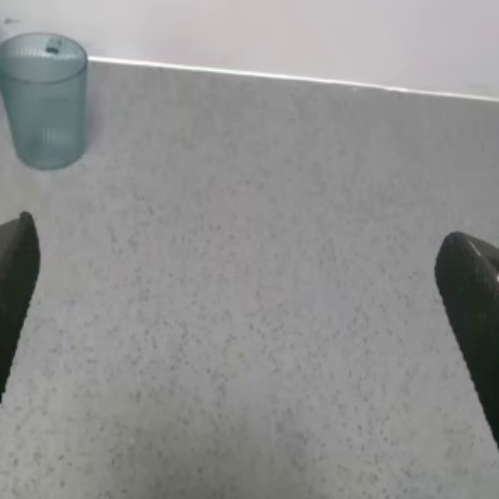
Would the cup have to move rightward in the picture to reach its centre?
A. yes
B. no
A
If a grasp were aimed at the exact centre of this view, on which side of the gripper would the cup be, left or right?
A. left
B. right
A
